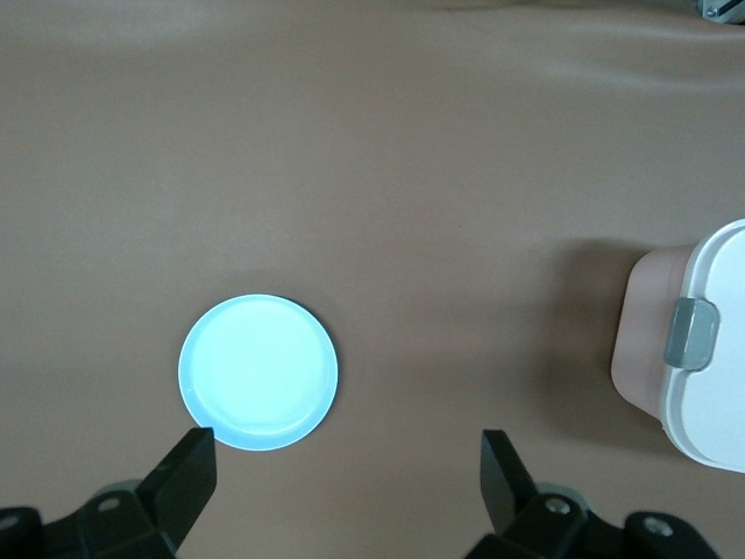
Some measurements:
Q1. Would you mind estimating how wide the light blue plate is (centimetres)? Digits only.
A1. 18.7

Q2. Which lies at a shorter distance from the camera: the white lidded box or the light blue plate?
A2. white lidded box

